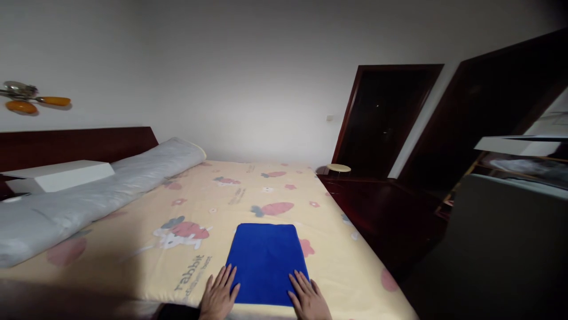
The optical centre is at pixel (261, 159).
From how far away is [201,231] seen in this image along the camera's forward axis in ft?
2.32

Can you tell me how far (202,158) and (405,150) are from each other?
3.22m

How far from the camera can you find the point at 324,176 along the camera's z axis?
2.46m

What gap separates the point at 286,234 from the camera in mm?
681

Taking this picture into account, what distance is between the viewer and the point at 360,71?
1.60m

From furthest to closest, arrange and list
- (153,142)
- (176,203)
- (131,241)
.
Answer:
1. (153,142)
2. (176,203)
3. (131,241)

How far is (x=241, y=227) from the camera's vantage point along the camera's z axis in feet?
2.38

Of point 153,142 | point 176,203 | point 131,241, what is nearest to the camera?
point 131,241

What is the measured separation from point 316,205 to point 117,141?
1.97 m

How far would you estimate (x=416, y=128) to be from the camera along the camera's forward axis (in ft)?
6.76

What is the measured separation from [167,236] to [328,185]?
2.19 meters

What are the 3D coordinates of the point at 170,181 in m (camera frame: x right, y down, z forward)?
(-0.840, 0.270, 1.277)

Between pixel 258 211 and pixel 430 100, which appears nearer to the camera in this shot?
pixel 258 211

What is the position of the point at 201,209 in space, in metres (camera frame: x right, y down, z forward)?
(-0.377, 0.423, 0.874)

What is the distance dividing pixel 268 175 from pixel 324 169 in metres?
1.11

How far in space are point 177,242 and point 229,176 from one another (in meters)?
0.79

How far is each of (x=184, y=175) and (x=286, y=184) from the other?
40.97 inches

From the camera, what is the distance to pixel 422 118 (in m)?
1.96

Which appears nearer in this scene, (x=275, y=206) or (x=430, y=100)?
(x=275, y=206)

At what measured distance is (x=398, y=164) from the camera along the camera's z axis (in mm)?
2469

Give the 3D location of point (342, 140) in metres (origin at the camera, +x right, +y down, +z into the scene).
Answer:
(1.203, -0.370, 2.035)

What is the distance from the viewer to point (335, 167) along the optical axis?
6.310ft
